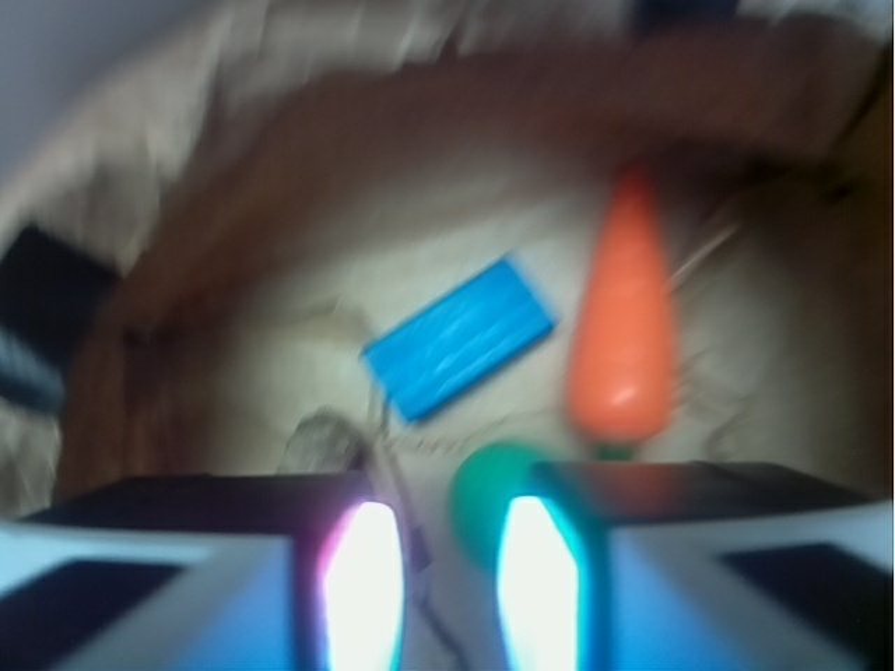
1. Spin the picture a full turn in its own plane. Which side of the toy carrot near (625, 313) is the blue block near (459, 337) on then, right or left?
Left
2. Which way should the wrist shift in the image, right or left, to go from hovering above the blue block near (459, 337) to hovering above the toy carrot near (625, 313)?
Right
